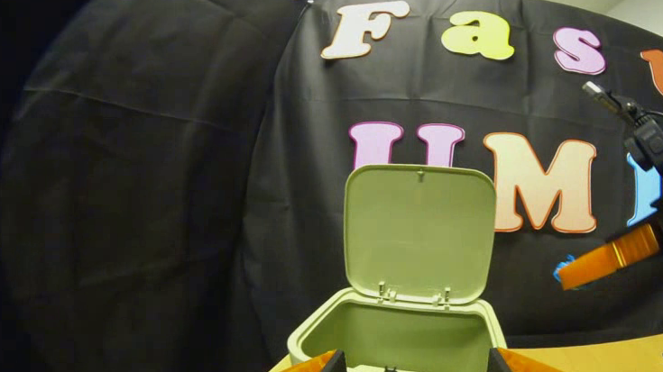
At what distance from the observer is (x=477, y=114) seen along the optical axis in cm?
65.0

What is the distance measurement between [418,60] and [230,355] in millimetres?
1183

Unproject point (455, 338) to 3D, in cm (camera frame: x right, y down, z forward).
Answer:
(15.1, 23.2, 30.1)

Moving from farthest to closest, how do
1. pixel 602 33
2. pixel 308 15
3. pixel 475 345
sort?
pixel 308 15, pixel 602 33, pixel 475 345

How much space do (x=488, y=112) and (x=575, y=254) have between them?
0.504 meters

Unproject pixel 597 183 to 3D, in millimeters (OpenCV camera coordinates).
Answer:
(680, -32, 501)

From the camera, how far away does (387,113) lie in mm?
742

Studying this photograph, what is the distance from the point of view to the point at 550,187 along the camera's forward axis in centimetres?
55.9

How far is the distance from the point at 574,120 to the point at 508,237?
42.5 centimetres

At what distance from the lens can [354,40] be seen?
80.9cm

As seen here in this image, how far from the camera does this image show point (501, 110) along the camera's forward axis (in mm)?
627

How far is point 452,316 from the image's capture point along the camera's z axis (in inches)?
11.87

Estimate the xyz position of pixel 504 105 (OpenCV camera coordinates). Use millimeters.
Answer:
(436, -259, 625)

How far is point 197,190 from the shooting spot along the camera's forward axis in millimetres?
692

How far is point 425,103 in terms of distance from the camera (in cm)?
70.3

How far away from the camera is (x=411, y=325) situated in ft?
1.065

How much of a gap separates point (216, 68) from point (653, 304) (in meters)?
1.546

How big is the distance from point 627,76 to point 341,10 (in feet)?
3.257

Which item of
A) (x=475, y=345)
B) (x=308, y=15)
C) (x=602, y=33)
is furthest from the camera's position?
(x=308, y=15)

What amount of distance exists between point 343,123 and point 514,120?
46.9 cm

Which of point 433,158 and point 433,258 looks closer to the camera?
point 433,258

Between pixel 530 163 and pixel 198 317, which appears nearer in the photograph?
pixel 530 163

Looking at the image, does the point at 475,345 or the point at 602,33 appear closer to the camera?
the point at 475,345
